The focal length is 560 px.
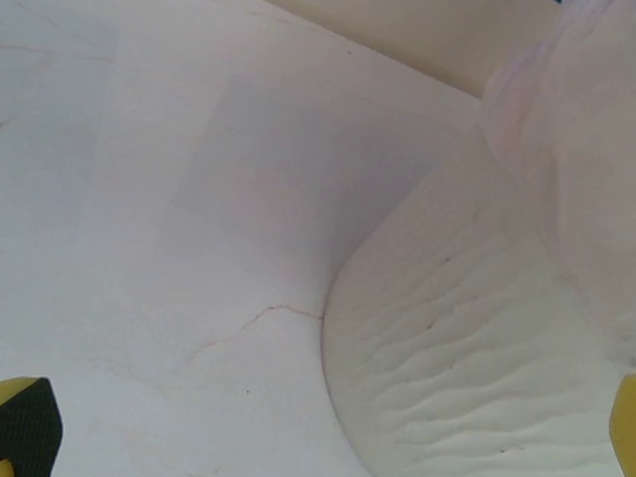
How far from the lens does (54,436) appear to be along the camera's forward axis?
9.7 centimetres

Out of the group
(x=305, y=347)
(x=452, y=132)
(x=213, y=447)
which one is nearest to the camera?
(x=213, y=447)

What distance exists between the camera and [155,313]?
34.3 centimetres

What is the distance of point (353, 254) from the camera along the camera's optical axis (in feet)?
1.331

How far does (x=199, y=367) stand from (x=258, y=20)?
311 millimetres

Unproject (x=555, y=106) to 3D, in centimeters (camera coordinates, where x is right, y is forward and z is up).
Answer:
(9.0, 20.6, 5.0)

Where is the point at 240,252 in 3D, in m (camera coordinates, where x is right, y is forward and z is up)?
(-0.053, 0.385, -0.009)

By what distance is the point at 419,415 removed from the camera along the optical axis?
0.296 meters

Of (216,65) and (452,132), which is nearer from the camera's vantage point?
(216,65)

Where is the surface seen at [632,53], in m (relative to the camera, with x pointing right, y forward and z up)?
(0.102, 0.174, 0.060)

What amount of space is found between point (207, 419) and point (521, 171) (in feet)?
0.734

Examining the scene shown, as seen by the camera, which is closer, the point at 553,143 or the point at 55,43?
the point at 553,143

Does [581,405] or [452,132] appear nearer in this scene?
[581,405]

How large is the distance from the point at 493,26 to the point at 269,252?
0.313m

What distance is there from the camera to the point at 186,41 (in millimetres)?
442

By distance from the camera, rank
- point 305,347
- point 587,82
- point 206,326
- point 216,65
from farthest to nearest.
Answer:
point 216,65, point 305,347, point 206,326, point 587,82

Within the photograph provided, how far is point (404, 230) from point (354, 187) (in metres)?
0.138

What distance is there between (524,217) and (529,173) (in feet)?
0.058

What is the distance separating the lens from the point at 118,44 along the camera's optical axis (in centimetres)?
41.3

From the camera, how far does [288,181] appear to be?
42.8 centimetres

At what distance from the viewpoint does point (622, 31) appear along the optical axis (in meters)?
0.179

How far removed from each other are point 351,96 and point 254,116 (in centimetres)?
10.5

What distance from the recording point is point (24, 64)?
37.3 cm
